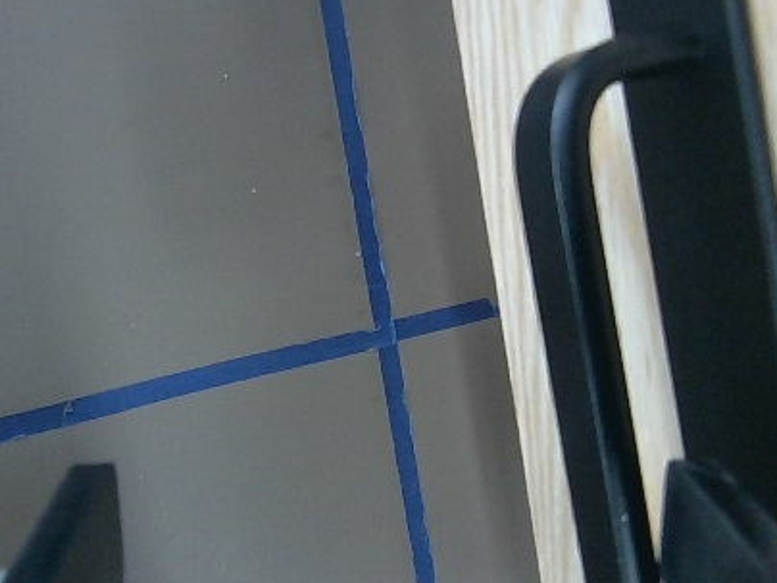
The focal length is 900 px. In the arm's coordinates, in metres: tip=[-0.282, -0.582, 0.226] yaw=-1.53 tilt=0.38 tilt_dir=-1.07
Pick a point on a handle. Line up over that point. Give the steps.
Handle: pixel (576, 387)
Spot straight below the gripper: (180, 344)
Error right in the picture ≈ 0.026 m
Error up in the picture ≈ 0.019 m (as if seen from straight overhead; perspective puts the point's pixel below the landing spot)
Picture right, in the arm's axes = (cos(yaw), sin(yaw)) = (cos(-1.53), sin(-1.53)) = (0.041, -0.999)
Picture up, in the arm's axes = (-sin(yaw), cos(yaw)) = (0.999, 0.041)
Move = error right × picture right + error up × picture up = 0.026 × (0.041, -0.999) + 0.019 × (0.999, 0.041) = (0.020, -0.025) m
Target = tip + move = (-0.282, -0.582) + (0.020, -0.025) = (-0.262, -0.607) m
Length of the move = √(0.020² + (-0.025)²) = 0.032 m
Lined up before moving (within 0.02 m)? 0.032 ≥ 0.02, so no
